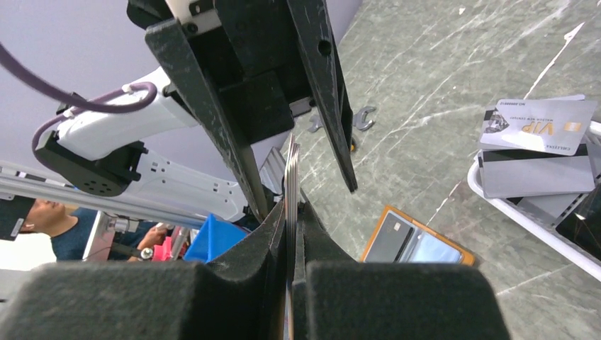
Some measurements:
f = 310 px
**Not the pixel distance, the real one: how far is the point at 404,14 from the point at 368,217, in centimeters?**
39.9cm

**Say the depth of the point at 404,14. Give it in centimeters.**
I'd estimate 59.5cm.

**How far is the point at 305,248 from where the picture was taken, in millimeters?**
About 87mm from the camera.

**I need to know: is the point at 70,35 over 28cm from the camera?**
yep

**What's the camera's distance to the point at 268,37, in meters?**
The point at 268,37 sits about 0.189m away.

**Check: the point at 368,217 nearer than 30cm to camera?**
nope

